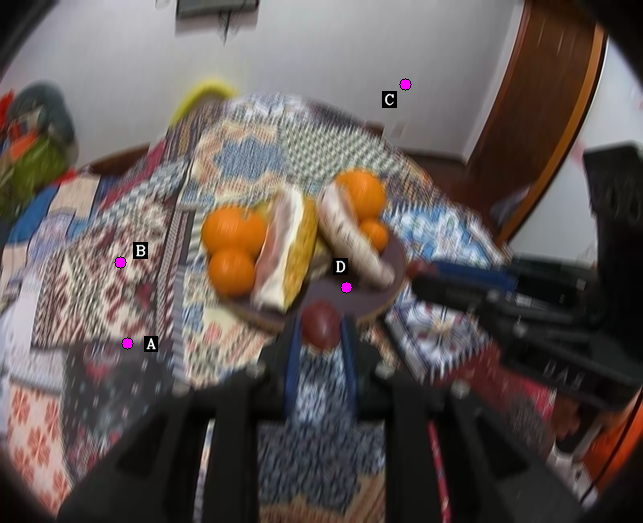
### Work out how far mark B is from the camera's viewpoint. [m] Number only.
0.185

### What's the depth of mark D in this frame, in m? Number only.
0.221

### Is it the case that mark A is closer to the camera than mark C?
Yep

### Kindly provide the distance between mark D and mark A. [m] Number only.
0.199

